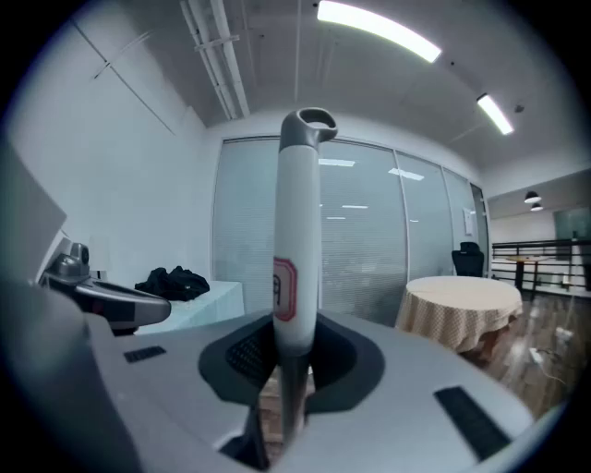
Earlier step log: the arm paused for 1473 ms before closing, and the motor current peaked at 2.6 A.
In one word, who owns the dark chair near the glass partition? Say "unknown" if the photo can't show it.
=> Unknown
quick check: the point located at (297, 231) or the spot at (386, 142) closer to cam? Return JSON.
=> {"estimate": "point located at (297, 231)"}
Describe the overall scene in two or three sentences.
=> A pale bottle with a grey looped cap stands upright at the gripper in the middle of the view. Behind it is an indoor room with glass partitions, a round table covered by a patterned cloth, and a dark chair. Bright strip lights hang overhead, and dark fabric lies on a covered surface to the left.
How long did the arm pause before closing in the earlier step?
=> The arm paused for 1473 ms before closing.
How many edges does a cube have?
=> Twelve edges
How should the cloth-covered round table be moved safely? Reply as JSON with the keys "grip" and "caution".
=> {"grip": "hold the table itself firmly from opposite sides", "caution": "do not pull on the cloth or trip over its hanging edge"}
